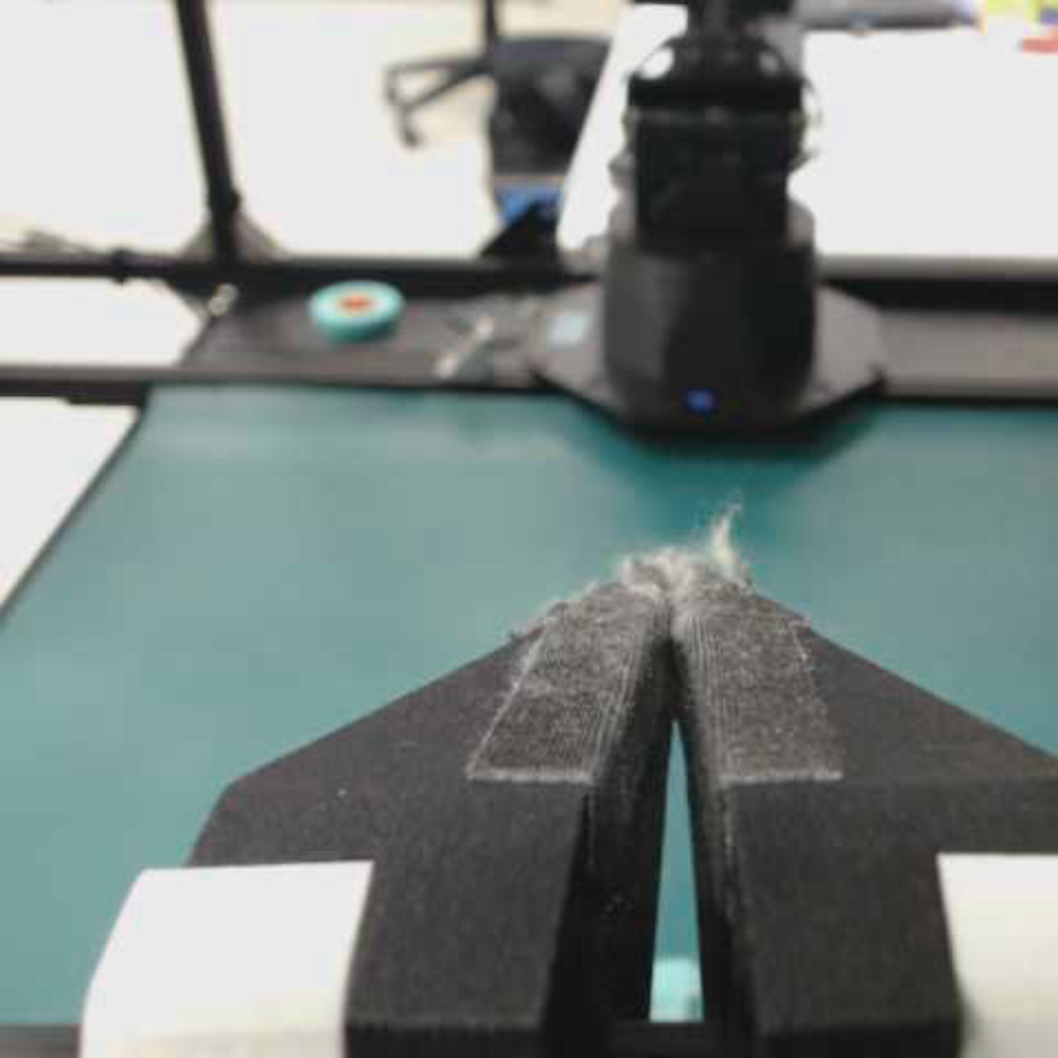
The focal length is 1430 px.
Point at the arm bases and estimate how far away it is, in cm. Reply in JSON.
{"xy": [710, 285], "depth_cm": 75.0}
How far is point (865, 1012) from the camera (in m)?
0.078
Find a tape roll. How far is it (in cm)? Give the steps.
Pixel: (351, 309)
Edge pixels: (309, 311), (402, 311)
Span in pixels = 402 - 309 = 93 px
Physical span ≈ 5.5 cm
Depth = focal length × physical span / span in pixels = 1430 × 5.5 / 93 = 84.6 cm
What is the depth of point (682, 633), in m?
0.133
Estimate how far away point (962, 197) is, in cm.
113.1
